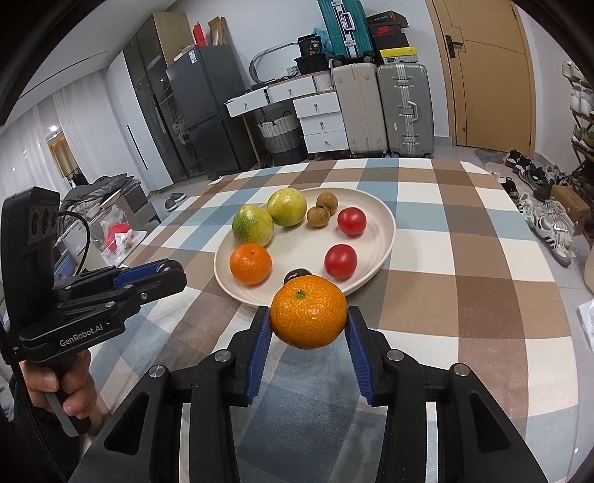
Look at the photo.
[request] Is the camera closer to the orange at [307, 311] than to pixel [430, 231]?
[reply] Yes
[request] Tell me whether pixel [201, 404] is closer to the camera than pixel [443, 100].
[reply] Yes
[request] Which is at less depth: pixel [445, 116] or pixel [144, 114]?
[reply] Pixel [445, 116]
[request] how far between pixel [443, 100] and the orange at [307, 311]
[reply] 210.9 centimeters
[request] Estimate the distance that separates pixel [244, 141] and pixel [430, 231].
[reply] 209.2 centimeters
[request] How far is pixel [161, 404] to pixel [201, 404]?
[reply] 1.5 centimeters
[request] Which is nearest the camera out of pixel [161, 404] and pixel [244, 141]?
[reply] Pixel [161, 404]
